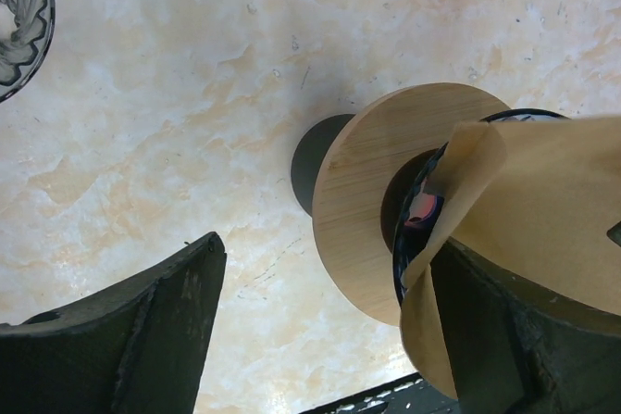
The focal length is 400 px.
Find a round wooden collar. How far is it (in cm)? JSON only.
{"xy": [403, 126], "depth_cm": 17.7}
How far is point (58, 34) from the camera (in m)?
0.257
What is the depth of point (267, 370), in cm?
34.2
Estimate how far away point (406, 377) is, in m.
0.383
